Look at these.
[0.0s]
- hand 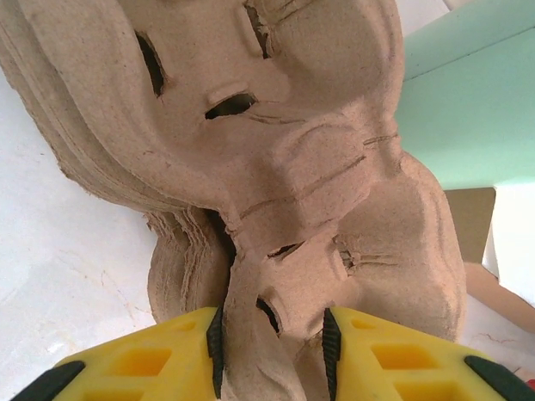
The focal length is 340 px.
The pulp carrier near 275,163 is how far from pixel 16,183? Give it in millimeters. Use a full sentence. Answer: The direct distance between pixel 16,183 and the pulp carrier near 275,163 works out to 136 millimetres.
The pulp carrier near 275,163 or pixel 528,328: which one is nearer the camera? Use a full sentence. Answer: Of pixel 528,328 and the pulp carrier near 275,163, the one nearer the lens is the pulp carrier near 275,163.
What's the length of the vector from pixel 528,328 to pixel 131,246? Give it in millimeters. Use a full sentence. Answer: Taking depth into account, pixel 528,328 and pixel 131,246 are 391 millimetres apart.
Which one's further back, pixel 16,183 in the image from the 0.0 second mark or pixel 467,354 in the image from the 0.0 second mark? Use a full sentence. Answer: Between pixel 16,183 in the image from the 0.0 second mark and pixel 467,354 in the image from the 0.0 second mark, the more distant from the lens is pixel 16,183 in the image from the 0.0 second mark.
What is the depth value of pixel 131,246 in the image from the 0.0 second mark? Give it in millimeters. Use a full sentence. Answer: The camera sees pixel 131,246 in the image from the 0.0 second mark at a depth of 177 millimetres.
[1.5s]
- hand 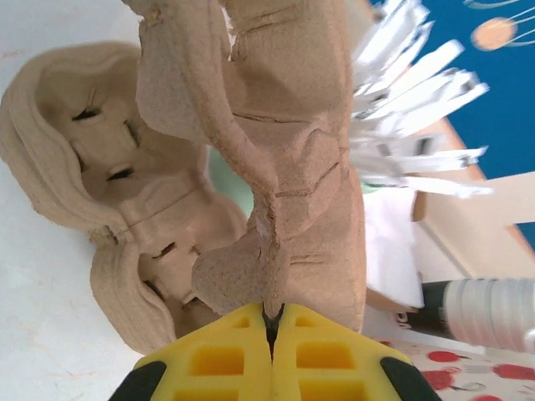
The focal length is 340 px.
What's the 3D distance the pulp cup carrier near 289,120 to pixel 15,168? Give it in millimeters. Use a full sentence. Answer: The segment joining the pulp cup carrier near 289,120 and pixel 15,168 has a length of 182 millimetres.
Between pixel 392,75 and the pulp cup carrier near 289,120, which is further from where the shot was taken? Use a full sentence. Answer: From the camera's viewpoint, the farther of the pulp cup carrier near 289,120 and pixel 392,75 is pixel 392,75.
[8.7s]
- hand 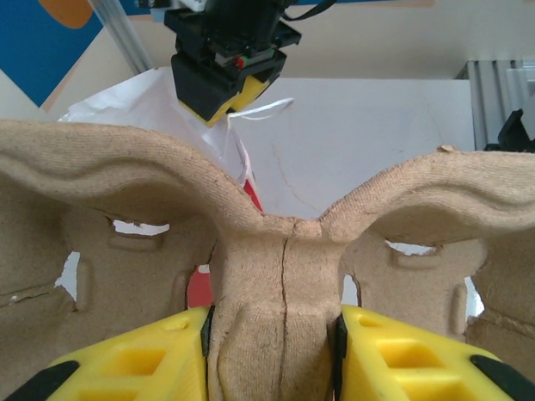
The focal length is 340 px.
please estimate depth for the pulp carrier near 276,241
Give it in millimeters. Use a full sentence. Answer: From the look of it, the pulp carrier near 276,241 is 80 millimetres from the camera.
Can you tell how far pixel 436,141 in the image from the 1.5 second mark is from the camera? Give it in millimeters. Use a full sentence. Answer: Along the camera's viewing axis, pixel 436,141 in the image from the 1.5 second mark is 272 millimetres out.
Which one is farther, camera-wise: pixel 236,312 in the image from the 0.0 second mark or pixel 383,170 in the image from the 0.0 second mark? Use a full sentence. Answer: Between pixel 236,312 in the image from the 0.0 second mark and pixel 383,170 in the image from the 0.0 second mark, the object deeper in the scene is pixel 383,170 in the image from the 0.0 second mark.
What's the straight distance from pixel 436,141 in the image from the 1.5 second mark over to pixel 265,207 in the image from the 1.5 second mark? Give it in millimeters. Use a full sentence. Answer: Going straight from pixel 436,141 in the image from the 1.5 second mark to pixel 265,207 in the image from the 1.5 second mark covers 231 millimetres.
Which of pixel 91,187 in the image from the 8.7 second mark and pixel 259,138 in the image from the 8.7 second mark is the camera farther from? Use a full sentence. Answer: Seen from the camera, of pixel 91,187 in the image from the 8.7 second mark and pixel 259,138 in the image from the 8.7 second mark the further one is pixel 259,138 in the image from the 8.7 second mark.
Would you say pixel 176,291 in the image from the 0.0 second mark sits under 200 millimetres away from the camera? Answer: yes
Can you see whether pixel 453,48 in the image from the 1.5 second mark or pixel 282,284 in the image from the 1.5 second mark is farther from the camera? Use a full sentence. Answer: Of pixel 453,48 in the image from the 1.5 second mark and pixel 282,284 in the image from the 1.5 second mark, the one farther from the camera is pixel 453,48 in the image from the 1.5 second mark.
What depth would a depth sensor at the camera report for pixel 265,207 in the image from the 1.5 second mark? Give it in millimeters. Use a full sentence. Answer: The distance between the lens and pixel 265,207 in the image from the 1.5 second mark is 92 millimetres.
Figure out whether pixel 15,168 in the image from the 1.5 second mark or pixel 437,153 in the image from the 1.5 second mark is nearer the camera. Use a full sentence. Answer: Between pixel 437,153 in the image from the 1.5 second mark and pixel 15,168 in the image from the 1.5 second mark, the one more in the foreground is pixel 15,168 in the image from the 1.5 second mark.
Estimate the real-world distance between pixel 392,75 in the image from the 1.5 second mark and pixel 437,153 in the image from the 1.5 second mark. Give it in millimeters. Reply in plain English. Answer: Straight-line distance, pixel 392,75 in the image from the 1.5 second mark to pixel 437,153 in the image from the 1.5 second mark: 73 millimetres.
